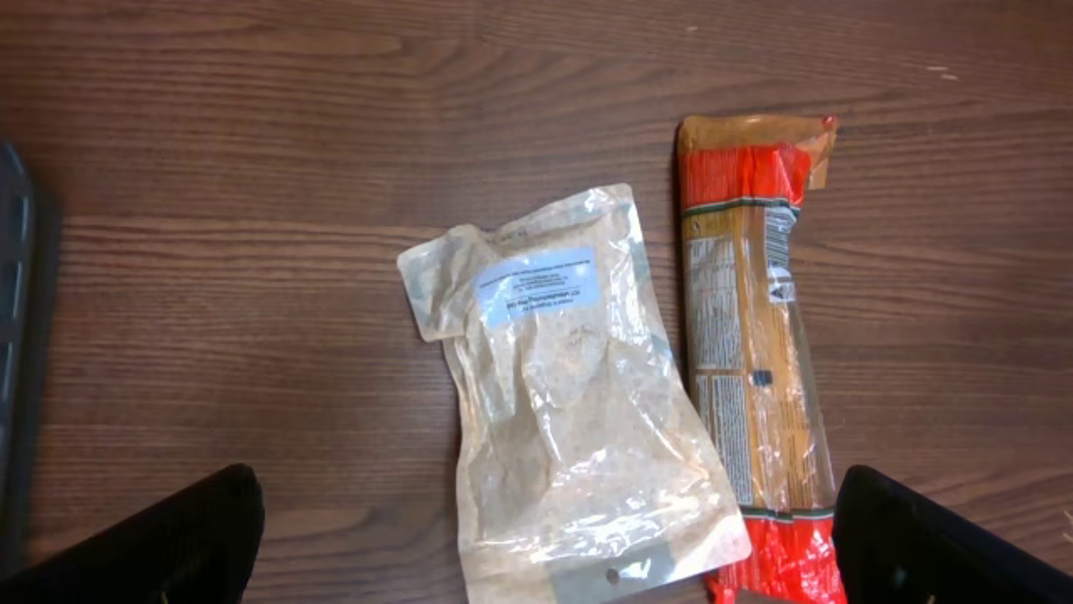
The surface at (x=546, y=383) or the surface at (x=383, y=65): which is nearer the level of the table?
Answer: surface at (x=383, y=65)
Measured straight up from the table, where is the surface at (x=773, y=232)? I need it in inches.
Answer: 2
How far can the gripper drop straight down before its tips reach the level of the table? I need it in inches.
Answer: 9
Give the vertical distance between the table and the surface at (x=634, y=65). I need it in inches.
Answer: 0
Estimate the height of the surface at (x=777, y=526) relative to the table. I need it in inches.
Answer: 2
